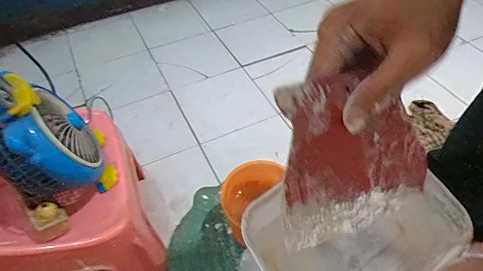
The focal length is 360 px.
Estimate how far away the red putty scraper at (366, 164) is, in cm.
24.0
